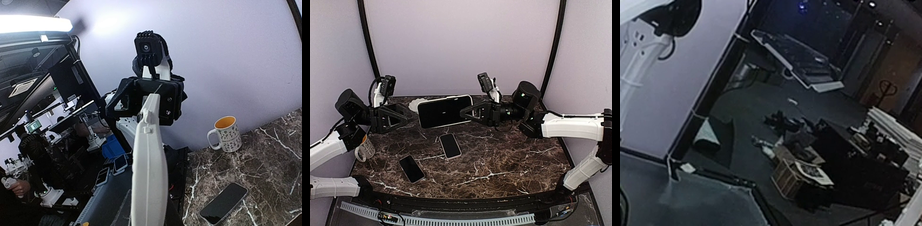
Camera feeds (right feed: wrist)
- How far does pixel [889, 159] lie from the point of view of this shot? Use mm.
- That's 3937 mm.
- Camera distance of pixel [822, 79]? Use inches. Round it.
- It's 38 in away.
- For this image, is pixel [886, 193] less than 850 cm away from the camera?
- yep
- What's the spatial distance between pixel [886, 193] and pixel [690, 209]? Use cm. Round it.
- Just about 354 cm.
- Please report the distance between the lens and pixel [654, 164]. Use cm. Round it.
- It's about 93 cm away.
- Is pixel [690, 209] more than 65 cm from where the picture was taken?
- yep
